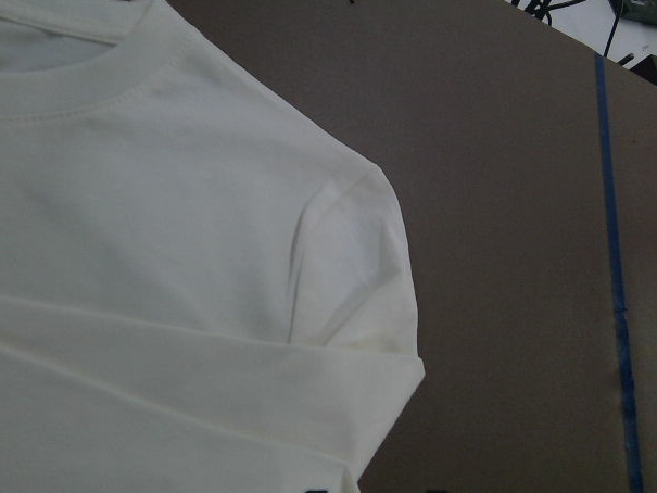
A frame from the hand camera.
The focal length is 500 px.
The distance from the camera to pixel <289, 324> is 22.5 cm.
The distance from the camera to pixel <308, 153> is 26.1 cm.
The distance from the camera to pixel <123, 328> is 19.7 cm.
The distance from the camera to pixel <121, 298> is 20.1 cm.
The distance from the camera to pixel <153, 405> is 19.2 cm.
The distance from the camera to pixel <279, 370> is 21.6 cm.
